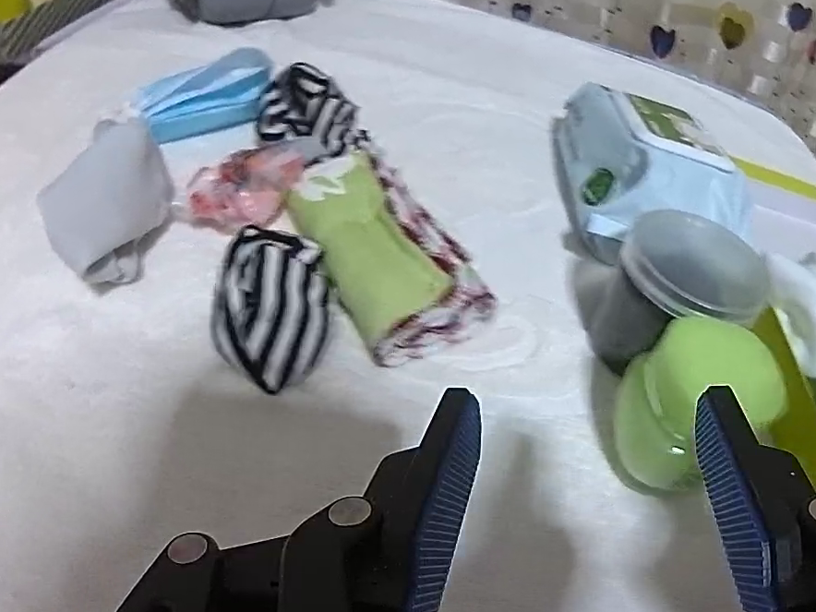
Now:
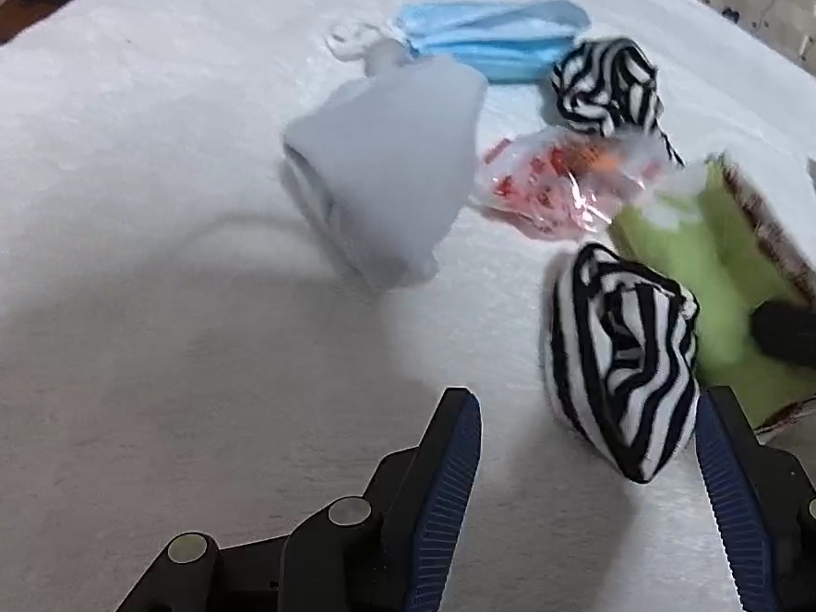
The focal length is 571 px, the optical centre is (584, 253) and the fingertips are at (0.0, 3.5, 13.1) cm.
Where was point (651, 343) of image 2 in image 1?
[266, 284]
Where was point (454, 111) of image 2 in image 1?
[126, 157]
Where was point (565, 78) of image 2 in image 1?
[261, 109]
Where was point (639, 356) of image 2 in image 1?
[258, 296]
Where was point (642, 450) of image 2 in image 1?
[264, 363]
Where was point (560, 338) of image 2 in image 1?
[218, 297]
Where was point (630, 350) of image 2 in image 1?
[253, 294]
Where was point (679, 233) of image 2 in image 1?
[323, 203]
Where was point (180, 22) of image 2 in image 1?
[2, 143]
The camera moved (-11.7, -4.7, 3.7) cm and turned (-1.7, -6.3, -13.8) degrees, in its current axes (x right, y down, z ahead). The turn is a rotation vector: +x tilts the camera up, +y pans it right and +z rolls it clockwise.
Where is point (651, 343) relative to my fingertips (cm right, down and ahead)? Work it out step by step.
In image 1: (266, 284)
Lens distortion: too large to triangulate
Depth by eye ≈ 16.6 cm
Right of the camera = (x - centre x) × depth / focal length = (651 - 584) × 16.6 / 571 = 1.9 cm
Down from the camera = (y - centre y) × depth / focal length = (343 - 253) × 16.6 / 571 = 2.6 cm
Offset = (right, down, depth) - fingertips = (1.9, 2.6, 16.6) - (0.0, 3.5, 13.1) = (1.9, -0.9, 3.5) cm
Would closing now pinch that exact spot? no
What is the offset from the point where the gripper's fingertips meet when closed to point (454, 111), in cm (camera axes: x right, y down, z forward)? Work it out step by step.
In image 1: (126, 157)
Lens distortion: too large to triangulate
Depth by eye ≈ 15.5 cm
Right of the camera ≈ -3.7 cm
Down from the camera ≈ -4.0 cm
Offset = (right, down, depth) - fingertips = (-3.7, -4.0, 15.5) - (0.0, 3.5, 13.1) = (-3.7, -7.5, 2.4) cm
Would closing now pinch that exact spot? no
